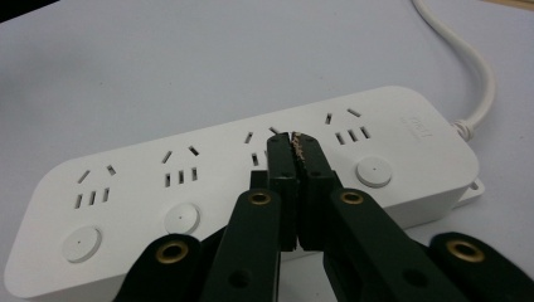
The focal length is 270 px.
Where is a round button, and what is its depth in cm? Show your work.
Position in the image: (373, 169)
Opposite edges: (357, 172), (391, 172)
Apparent size = 391 - 357 = 34 px
True size: about 1.4 cm
Depth = focal length * true size / apparent size = 270 * 1.4 / 34 = 11.1 cm
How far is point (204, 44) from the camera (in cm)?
27.3
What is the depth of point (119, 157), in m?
0.139
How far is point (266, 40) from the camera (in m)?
0.265
